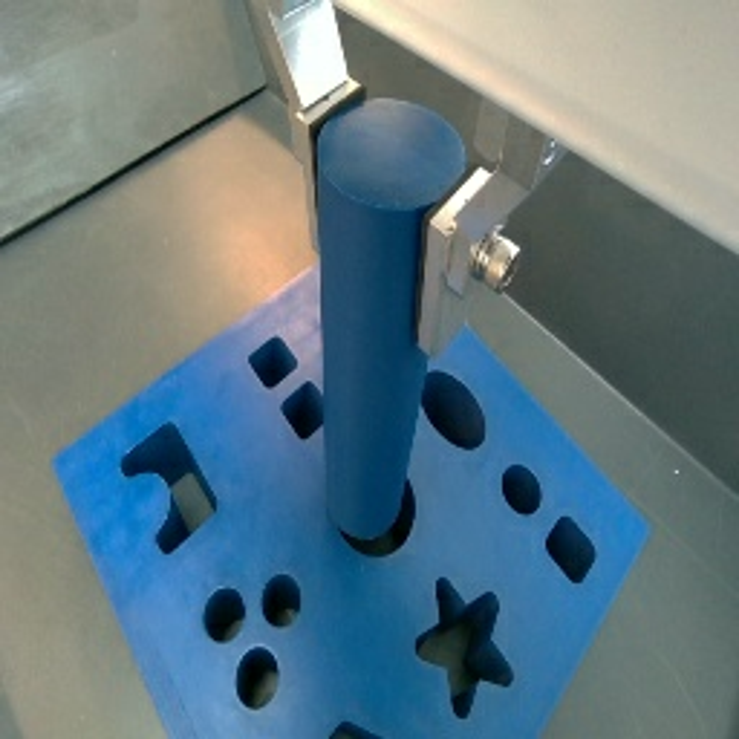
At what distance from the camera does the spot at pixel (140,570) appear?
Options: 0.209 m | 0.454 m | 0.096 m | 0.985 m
0.209 m
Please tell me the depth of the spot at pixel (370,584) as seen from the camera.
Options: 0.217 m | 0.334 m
0.217 m
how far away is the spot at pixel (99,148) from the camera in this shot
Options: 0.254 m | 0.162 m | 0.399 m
0.399 m
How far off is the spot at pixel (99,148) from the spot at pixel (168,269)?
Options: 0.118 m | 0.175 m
0.118 m
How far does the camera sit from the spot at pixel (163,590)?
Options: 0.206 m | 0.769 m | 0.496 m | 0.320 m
0.206 m
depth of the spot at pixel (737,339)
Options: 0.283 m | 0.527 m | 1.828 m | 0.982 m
0.283 m
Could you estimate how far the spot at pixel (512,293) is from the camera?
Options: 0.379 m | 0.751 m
0.379 m
